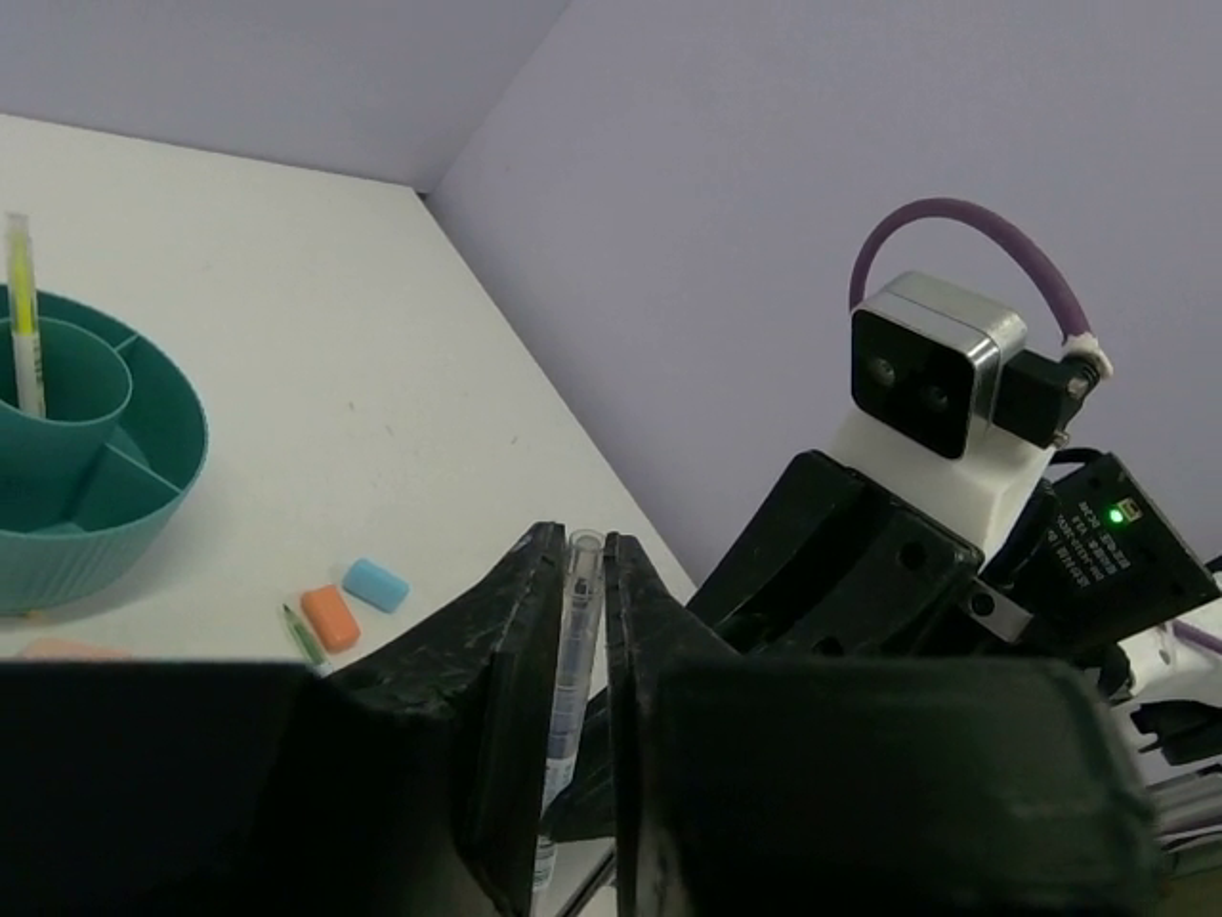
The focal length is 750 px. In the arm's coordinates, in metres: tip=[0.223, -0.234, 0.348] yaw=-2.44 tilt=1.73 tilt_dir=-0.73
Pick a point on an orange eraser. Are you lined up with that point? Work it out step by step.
Orange eraser: pixel (329, 616)
Spot straight below the gripper: (580, 549)
Error right in the image ~ 0.041 m (measured parallel to the ground, though from here the point appears left of the landing spot)
Error up in the image ~ 0.205 m (measured parallel to the ground, though from here the point appears below the landing spot)
Image right, in the arm's axes = (cos(yaw), sin(yaw)) = (cos(-2.44), sin(-2.44)) = (-0.764, -0.645)
Image up, in the arm's axes = (-sin(yaw), cos(yaw)) = (0.645, -0.764)
Move = error right * image right + error up * image up = 0.041 * (-0.764, -0.645) + 0.205 * (0.645, -0.764) = (0.101, -0.183) m
New position = tip + move = (0.223, -0.234) + (0.101, -0.183) = (0.324, -0.417) m
Distance to move = sqrt(0.101**2 + (-0.183)**2) = 0.209 m
Lined up (within 0.02 m)? 0.209 >= 0.02, so no
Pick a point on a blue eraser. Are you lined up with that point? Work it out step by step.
Blue eraser: pixel (375, 583)
Spot straight below the gripper: (580, 549)
Error right in the image ~ 0.062 m (measured parallel to the ground, though from here the point appears left of the landing spot)
Error up in the image ~ 0.245 m (measured parallel to the ground, though from here the point appears below the landing spot)
Image right, in the arm's axes = (cos(yaw), sin(yaw)) = (cos(-2.44), sin(-2.44)) = (-0.764, -0.645)
Image up, in the arm's axes = (-sin(yaw), cos(yaw)) = (0.645, -0.764)
Move = error right * image right + error up * image up = 0.062 * (-0.764, -0.645) + 0.245 * (0.645, -0.764) = (0.111, -0.227) m
New position = tip + move = (0.223, -0.234) + (0.111, -0.227) = (0.334, -0.461) m
Distance to move = sqrt(0.111**2 + (-0.227)**2) = 0.253 m
Lined up (within 0.02 m)? 0.253 >= 0.02, so no
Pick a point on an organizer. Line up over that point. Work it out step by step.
Organizer: pixel (96, 459)
Spot straight below the gripper: (580, 549)
Error right in the image ~ -0.109 m
Error up in the image ~ 0.175 m
Image right, in the arm's axes = (cos(yaw), sin(yaw)) = (cos(-2.44), sin(-2.44)) = (-0.764, -0.645)
Image up, in the arm's axes = (-sin(yaw), cos(yaw)) = (0.645, -0.764)
Move = error right * image right + error up * image up = -0.109 * (-0.764, -0.645) + 0.175 * (0.645, -0.764) = (0.196, -0.063) m
New position = tip + move = (0.223, -0.234) + (0.196, -0.063) = (0.419, -0.297) m
Distance to move = sqrt(0.196**2 + (-0.063)**2) = 0.206 m
Lined up before the move (within 0.02 m)? 0.206 >= 0.02, so no
